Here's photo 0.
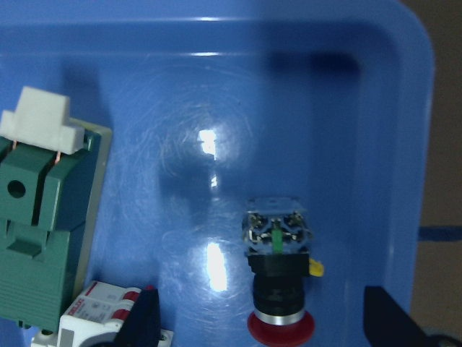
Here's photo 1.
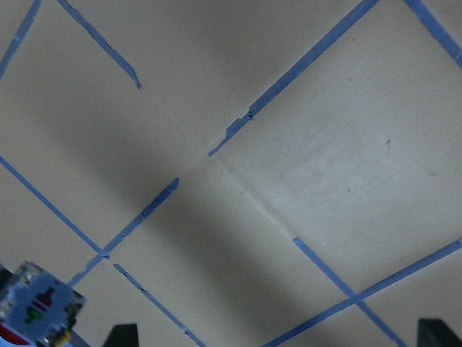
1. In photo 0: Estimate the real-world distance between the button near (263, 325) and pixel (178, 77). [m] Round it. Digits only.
0.13
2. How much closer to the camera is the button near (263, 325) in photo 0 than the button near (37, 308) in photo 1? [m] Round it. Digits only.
0.08
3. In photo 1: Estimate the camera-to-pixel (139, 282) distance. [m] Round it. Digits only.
0.64
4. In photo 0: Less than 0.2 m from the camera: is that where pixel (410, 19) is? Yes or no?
yes
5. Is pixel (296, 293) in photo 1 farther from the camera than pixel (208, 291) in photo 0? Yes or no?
yes
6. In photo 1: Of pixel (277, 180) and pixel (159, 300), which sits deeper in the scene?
pixel (159, 300)
